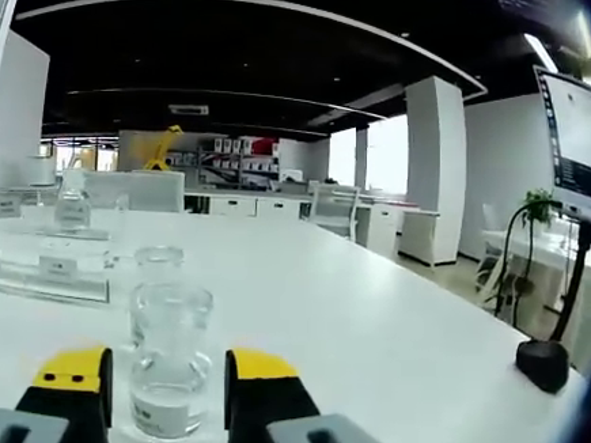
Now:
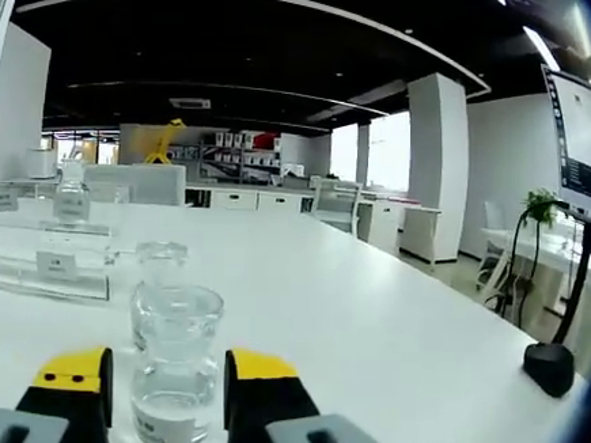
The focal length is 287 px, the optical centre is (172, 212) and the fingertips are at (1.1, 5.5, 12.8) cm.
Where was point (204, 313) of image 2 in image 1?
[196, 307]
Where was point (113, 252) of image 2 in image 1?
[113, 256]
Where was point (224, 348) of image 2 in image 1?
[224, 347]
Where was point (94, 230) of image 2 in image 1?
[94, 235]
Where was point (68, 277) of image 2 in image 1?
[70, 281]
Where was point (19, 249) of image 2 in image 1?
[21, 254]
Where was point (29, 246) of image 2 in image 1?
[31, 251]
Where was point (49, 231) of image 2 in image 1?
[50, 237]
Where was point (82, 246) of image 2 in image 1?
[82, 251]
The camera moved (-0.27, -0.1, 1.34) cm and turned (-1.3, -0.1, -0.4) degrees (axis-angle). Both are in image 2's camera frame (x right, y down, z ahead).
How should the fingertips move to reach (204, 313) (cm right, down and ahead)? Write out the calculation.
In image 1: (196, 307)
Lens distortion: small
Without the rotation = (196, 307) rotated by (1.3, 0.1, 0.4) degrees = (196, 300)
Disparity in y = 300 - 313 = -13 px
Pixels from centre = 300 - 212 = 88 px
Depth = (focal length * move down - pixels from centre * move ahead) / disparity = (287 * (-0.1) - 88 * 1.34) / (-13) = (-28.7 - 117.92) / (-13) = -146.62 / (-13) = 11.3 cm
Right of the camera ≈ 1.4 cm
Down from the camera ≈ 4.2 cm
Offset = (right, down, depth) - fingertips = (1.4, 4.2, 11.3) - (1.1, 5.5, 12.8) = (0.3, -1.3, -1.5) cm
Is that point where the fingertips would close? maybe
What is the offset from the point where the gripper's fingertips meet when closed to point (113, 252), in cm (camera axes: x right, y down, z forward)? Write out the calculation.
In image 1: (113, 256)
Lens distortion: small
Without the rotation = (113, 256) rotated by (1.3, 0.1, 0.4) degrees = (113, 249)
Disparity in y = 249 - 252 = -3 px, too small to triangulate
Estimated depth ≈ 32.2 cm
Right of the camera = (x - centre x) * depth / focal length = (113 - 172) * 32.2 / 287 = -6.6 cm
Down from the camera = (y - centre y) * depth / focal length = (252 - 212) * 32.2 / 287 = 4.5 cm
Offset = (right, down, depth) - fingertips = (-6.6, 4.5, 32.2) - (1.1, 5.5, 12.8) = (-7.7, -1.0, 19.4) cm
Is that point where the fingertips would close? no
